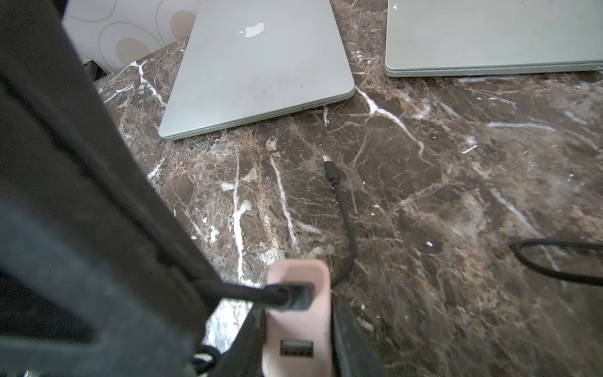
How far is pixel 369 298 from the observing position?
0.131 metres

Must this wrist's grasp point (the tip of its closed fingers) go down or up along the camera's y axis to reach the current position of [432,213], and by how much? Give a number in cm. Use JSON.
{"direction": "up", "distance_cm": 3.3}

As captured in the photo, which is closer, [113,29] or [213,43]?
[213,43]

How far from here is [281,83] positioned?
8.79 inches

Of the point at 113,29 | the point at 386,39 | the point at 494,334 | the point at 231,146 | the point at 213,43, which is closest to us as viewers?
the point at 494,334

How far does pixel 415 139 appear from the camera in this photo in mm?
175

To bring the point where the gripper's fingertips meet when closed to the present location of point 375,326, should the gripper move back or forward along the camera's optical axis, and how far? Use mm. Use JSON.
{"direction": "forward", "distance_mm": 29}

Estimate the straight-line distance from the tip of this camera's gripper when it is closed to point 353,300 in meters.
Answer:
0.052

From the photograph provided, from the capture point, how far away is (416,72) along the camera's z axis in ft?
0.643

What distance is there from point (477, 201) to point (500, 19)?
18.0 cm

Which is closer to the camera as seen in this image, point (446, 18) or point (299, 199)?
point (299, 199)

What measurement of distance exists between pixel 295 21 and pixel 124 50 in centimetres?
34.2

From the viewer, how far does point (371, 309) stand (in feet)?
0.422

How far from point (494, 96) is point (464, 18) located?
0.092 metres

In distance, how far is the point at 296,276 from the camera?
0.085m

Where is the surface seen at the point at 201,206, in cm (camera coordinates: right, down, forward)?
(-8.8, 1.6, 19.0)

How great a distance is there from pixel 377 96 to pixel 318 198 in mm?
114

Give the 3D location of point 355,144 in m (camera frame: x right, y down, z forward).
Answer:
(0.048, -0.035, 0.186)

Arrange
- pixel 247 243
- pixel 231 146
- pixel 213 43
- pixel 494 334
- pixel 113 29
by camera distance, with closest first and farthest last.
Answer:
pixel 494 334
pixel 247 243
pixel 231 146
pixel 213 43
pixel 113 29

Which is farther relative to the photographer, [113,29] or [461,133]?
[113,29]

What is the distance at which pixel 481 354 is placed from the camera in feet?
0.360

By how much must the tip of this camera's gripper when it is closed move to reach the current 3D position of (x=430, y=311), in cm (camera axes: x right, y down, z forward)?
(7.5, 1.6, 2.7)

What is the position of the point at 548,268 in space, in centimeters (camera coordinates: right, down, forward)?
(14.1, 4.3, 12.0)

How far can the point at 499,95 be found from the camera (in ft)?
0.586

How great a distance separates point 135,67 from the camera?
34.3 cm

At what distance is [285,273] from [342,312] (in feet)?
0.085

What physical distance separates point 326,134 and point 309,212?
0.242ft
